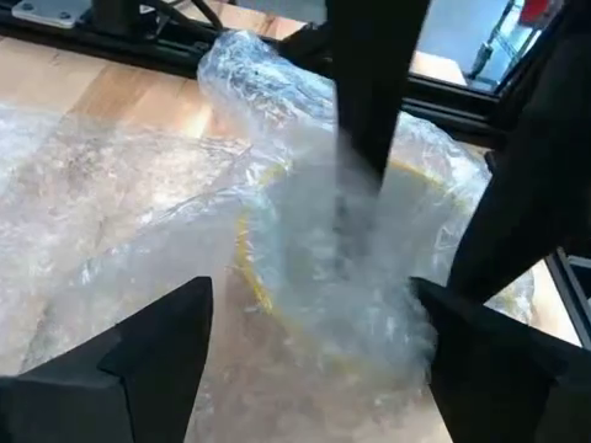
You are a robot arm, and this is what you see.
1. Looking at this photo, is the point at [169, 143] farther from the camera than the point at [21, 363]? True or false?
True.
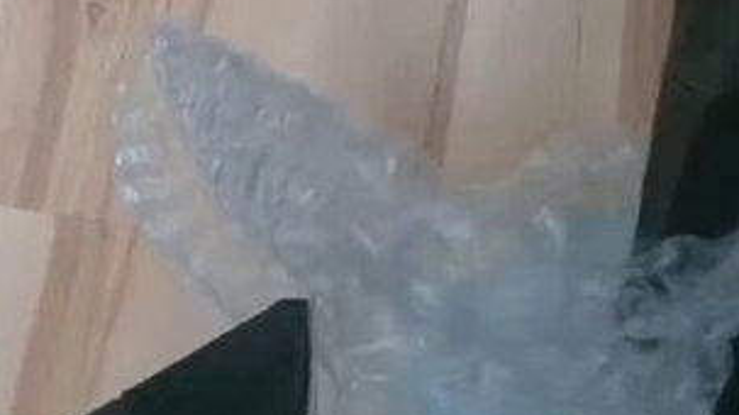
2. Looking at this photo, is the point at [276, 50] farther from the camera than the point at [171, 367]? True or false?
True.
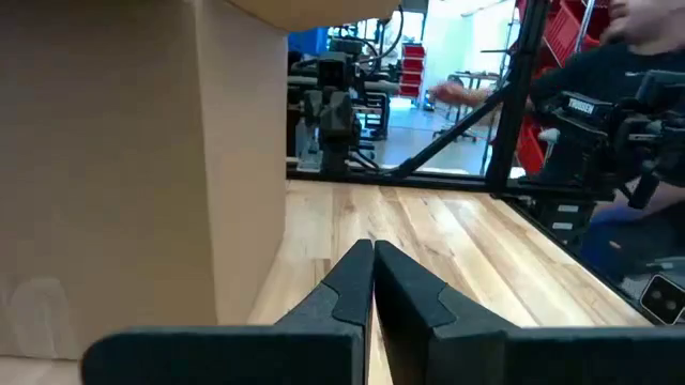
3. Looking at this photo, is the point at [110, 68] farther from the camera than the point at [399, 239]? True or false?
False.
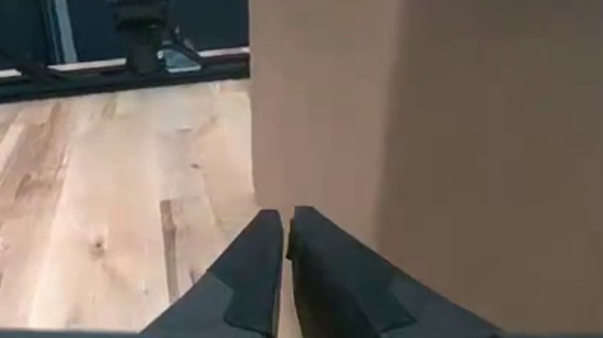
4. Looking at this photo, is the point at [15, 159] farther from the camera than the point at [138, 217]? True or false?
True.
